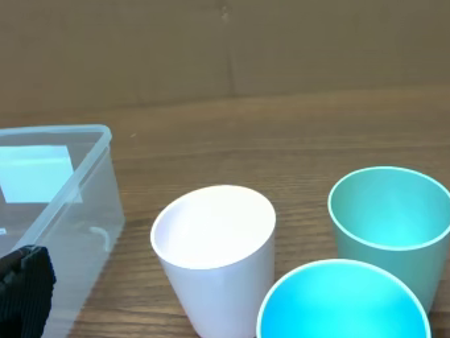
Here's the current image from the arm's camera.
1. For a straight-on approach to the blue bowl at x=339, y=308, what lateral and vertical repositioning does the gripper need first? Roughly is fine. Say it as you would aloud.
Forty-eight millimetres to the right / one hundred eighteen millimetres down
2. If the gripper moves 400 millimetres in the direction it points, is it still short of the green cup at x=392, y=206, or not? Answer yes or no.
No
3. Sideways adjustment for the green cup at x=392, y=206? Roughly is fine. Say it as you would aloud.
Ninety-nine millimetres to the right
